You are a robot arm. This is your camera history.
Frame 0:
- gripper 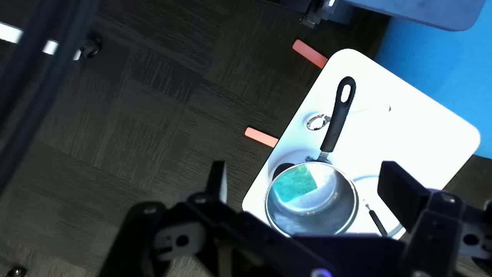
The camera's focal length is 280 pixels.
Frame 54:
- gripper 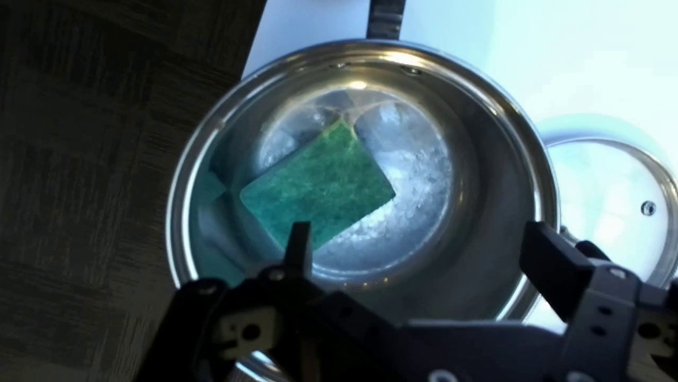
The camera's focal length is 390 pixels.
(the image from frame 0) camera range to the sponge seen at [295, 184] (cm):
60.9
